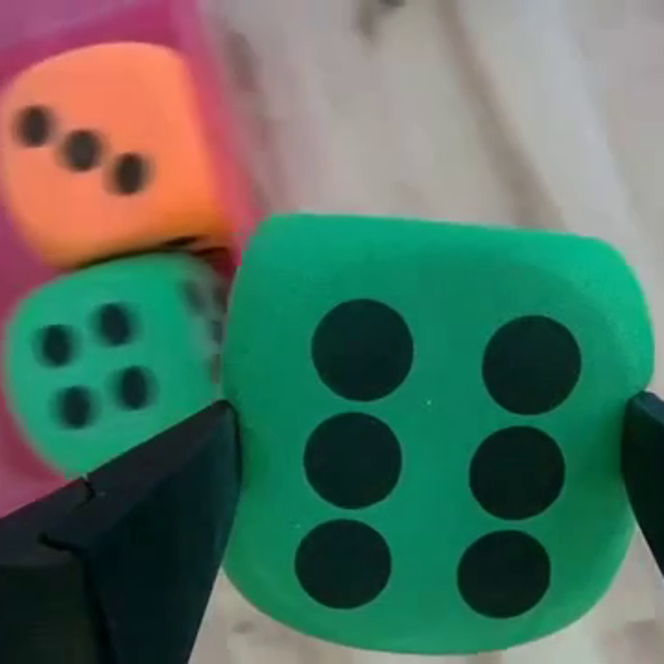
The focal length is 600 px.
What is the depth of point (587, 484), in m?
0.104
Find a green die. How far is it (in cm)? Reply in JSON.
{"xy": [113, 332], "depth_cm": 23.4}
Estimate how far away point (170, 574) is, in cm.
7.7
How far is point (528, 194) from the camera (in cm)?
29.8
